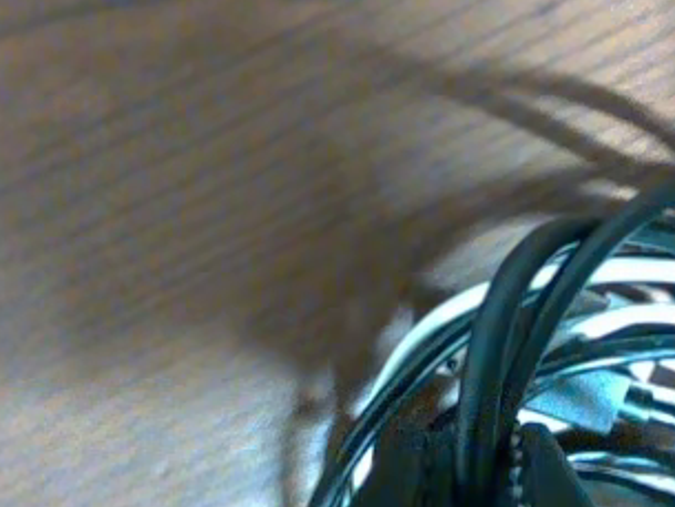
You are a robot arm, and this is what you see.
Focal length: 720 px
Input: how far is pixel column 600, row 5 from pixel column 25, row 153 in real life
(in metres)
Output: That's roughly 0.112 meters.
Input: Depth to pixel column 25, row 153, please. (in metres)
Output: I'd estimate 0.140 meters.
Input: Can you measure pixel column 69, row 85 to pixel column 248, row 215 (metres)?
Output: About 0.039 meters, straight-line.
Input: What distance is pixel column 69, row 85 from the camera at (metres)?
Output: Roughly 0.139 meters from the viewpoint.
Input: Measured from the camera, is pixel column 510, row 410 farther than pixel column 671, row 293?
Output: nope
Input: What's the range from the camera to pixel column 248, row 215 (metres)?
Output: Somewhere near 0.141 meters.
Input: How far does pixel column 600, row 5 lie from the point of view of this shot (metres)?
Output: The depth is 0.135 meters.
